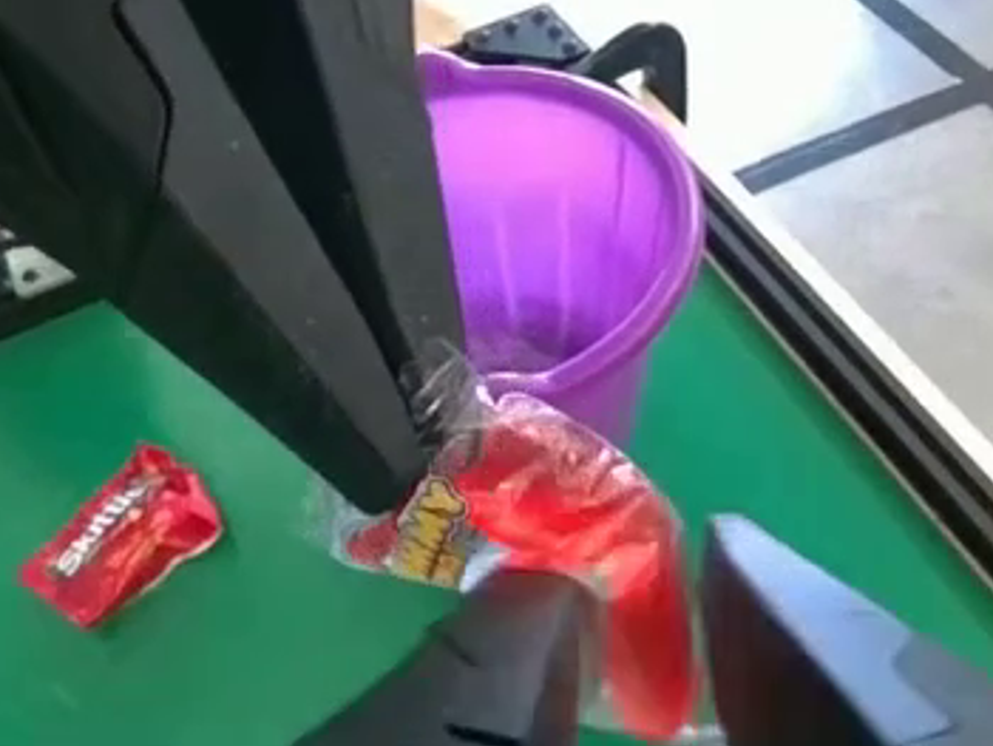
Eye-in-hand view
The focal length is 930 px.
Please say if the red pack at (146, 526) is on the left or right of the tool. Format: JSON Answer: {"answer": "left"}
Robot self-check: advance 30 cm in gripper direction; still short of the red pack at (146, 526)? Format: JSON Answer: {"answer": false}
